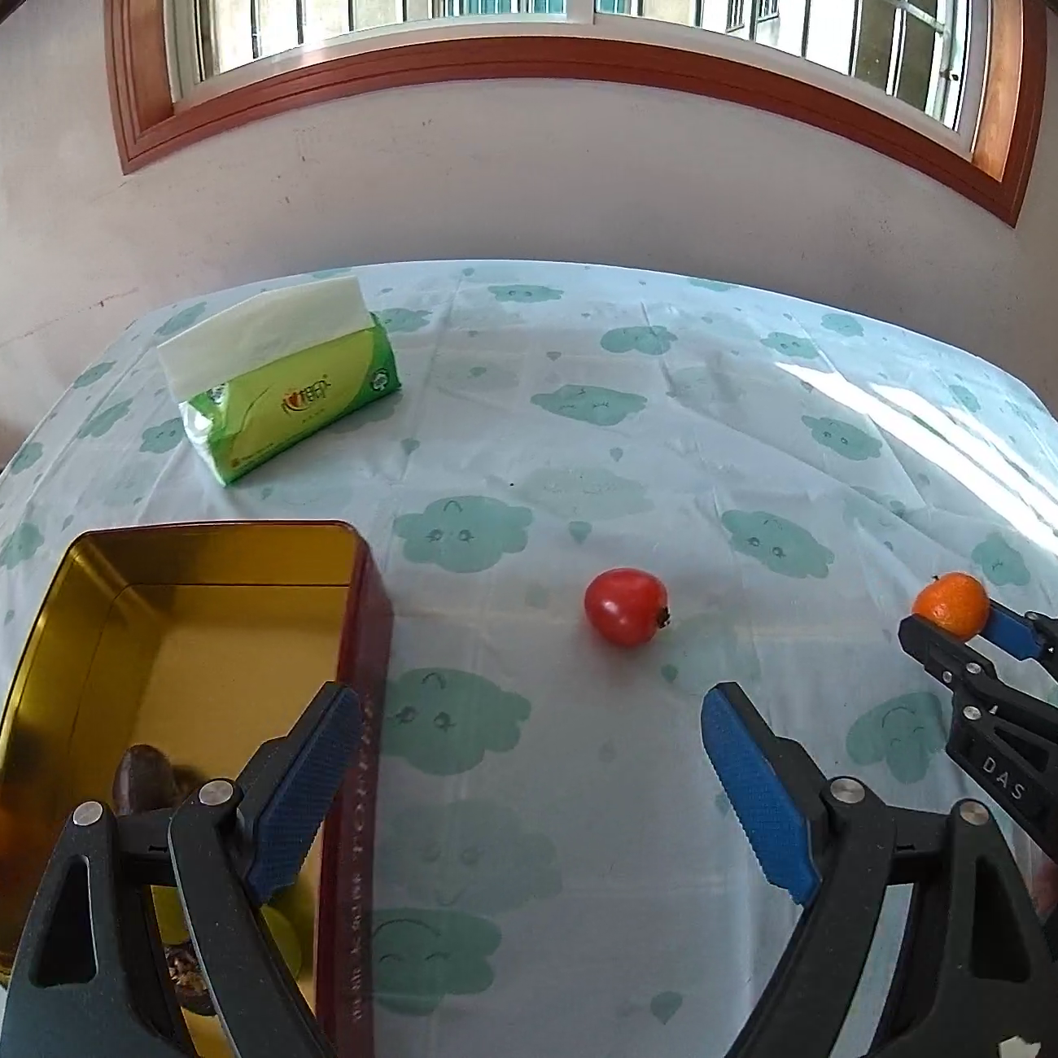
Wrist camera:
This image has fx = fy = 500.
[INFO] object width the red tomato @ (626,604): 1.3 inches
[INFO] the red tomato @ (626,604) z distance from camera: 7.6 inches
